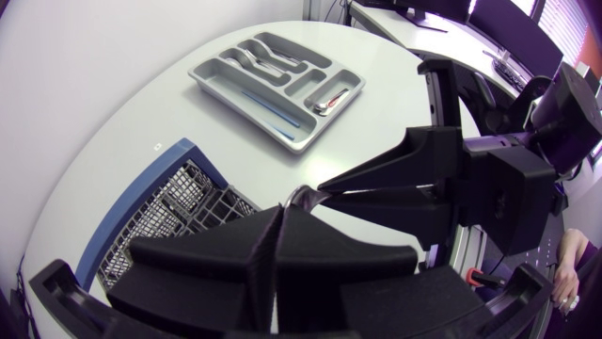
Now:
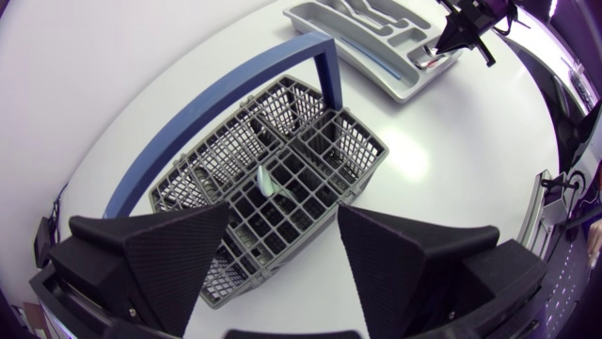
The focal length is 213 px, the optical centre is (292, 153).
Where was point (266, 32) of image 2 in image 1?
[176, 94]
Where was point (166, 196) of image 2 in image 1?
[110, 272]
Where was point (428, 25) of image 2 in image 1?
[329, 63]
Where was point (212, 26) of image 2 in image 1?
[128, 90]
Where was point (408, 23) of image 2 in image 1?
[308, 65]
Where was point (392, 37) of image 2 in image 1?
[289, 85]
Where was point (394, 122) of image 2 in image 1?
[293, 173]
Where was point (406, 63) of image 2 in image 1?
[303, 111]
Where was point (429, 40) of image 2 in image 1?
[329, 79]
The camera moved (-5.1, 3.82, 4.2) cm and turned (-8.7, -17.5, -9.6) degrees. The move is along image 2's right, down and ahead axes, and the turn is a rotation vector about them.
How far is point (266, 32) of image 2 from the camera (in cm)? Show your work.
Match in image 1: (176, 94)
Lens distortion: too large to triangulate
Depth: about 49.1 cm
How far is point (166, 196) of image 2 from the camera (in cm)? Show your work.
Match in image 1: (110, 272)
Lens distortion: too large to triangulate
Depth: about 19.6 cm
